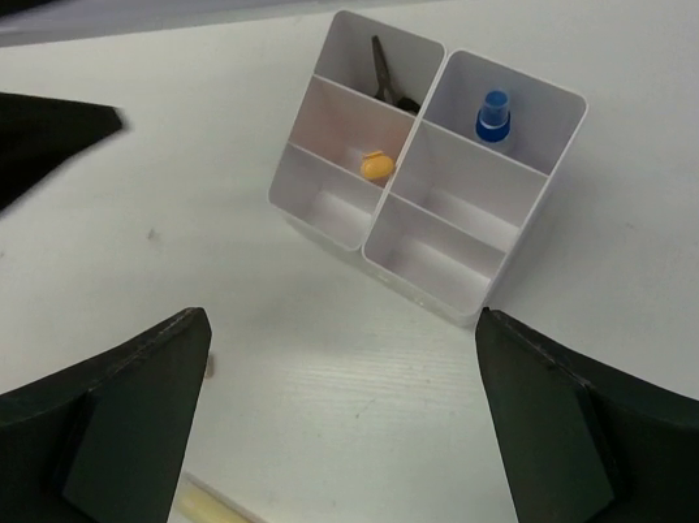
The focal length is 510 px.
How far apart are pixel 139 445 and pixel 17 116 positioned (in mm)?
163

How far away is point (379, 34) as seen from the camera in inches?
14.63

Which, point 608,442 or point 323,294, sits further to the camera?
point 323,294

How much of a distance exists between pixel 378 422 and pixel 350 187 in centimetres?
18.9

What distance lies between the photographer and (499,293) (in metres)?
0.417

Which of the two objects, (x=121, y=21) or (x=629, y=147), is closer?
(x=629, y=147)

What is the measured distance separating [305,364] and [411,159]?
0.195m

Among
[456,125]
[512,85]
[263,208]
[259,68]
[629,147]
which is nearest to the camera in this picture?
[512,85]

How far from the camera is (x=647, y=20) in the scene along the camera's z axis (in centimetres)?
45.2

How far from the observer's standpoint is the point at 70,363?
49.6cm

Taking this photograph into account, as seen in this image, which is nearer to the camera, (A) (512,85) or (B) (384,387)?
(A) (512,85)

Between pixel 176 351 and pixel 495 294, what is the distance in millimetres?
335

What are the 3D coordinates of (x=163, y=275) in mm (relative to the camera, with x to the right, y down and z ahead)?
(-182, 13, 498)

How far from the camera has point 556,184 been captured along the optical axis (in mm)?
431

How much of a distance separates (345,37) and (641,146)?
0.259 metres

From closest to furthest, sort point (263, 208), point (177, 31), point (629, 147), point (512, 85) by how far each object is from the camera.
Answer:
point (512, 85), point (629, 147), point (263, 208), point (177, 31)

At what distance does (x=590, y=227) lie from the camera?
415 millimetres

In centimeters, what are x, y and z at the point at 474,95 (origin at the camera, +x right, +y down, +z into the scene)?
(8.8, -11.7, 36.0)

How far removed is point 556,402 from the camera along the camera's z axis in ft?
0.304

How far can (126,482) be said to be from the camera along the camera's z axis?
0.096 m

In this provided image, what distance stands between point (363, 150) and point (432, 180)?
0.252 ft

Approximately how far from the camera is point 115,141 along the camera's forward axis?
562 mm

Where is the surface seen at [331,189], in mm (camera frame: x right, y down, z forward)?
(-16, -65, 458)
